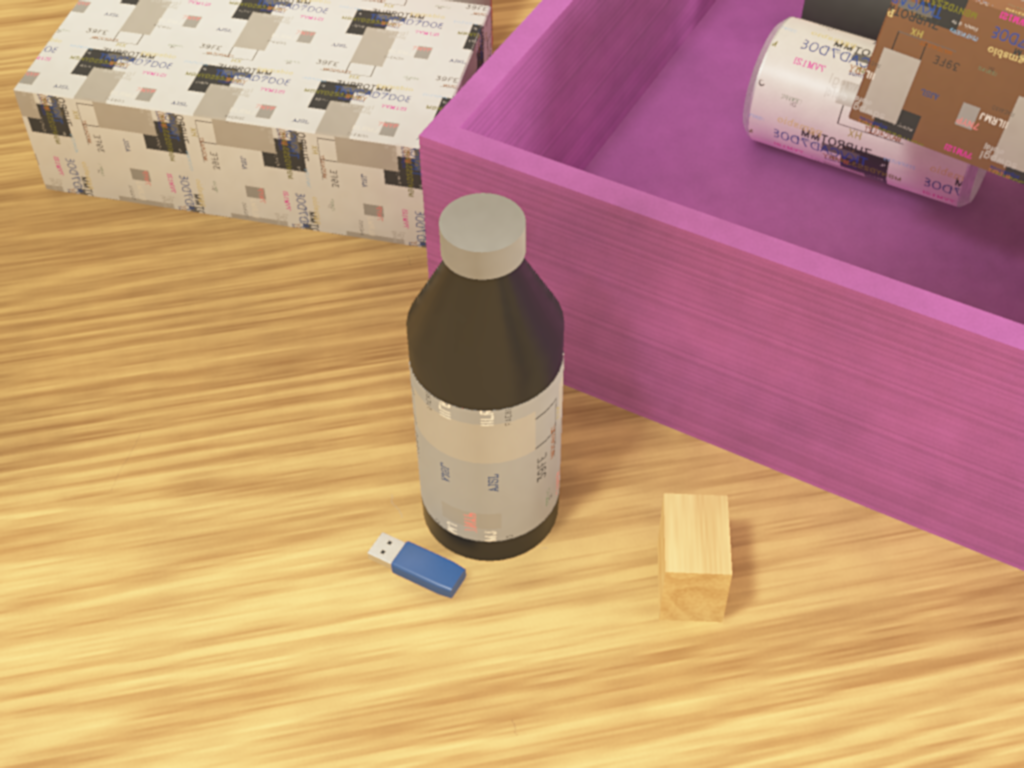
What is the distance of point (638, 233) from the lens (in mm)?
570

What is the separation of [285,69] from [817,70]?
266 millimetres

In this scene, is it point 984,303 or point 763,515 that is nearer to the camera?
point 763,515

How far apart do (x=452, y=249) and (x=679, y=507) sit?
0.510 ft

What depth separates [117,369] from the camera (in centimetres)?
67.0

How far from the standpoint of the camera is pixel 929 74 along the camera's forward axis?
57.9 centimetres

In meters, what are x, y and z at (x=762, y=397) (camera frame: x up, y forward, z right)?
(-0.006, 0.600, 0.106)

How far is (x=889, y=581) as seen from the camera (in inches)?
23.26

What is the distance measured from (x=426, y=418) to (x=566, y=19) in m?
0.223

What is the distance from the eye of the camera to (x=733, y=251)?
1.807 ft

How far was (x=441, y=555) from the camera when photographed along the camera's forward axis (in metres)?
0.601

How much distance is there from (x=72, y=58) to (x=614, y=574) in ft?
1.251

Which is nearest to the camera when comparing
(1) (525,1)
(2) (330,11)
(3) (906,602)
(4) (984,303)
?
(3) (906,602)

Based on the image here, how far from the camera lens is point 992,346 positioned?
0.519m

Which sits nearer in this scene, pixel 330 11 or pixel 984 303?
pixel 984 303

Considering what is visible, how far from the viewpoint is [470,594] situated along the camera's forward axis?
0.588m

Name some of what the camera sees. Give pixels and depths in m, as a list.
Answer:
- box (253, 106): 0.693 m
- plug (418, 565): 0.588 m

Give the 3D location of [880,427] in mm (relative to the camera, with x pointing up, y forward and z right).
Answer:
(-18, 577, 149)
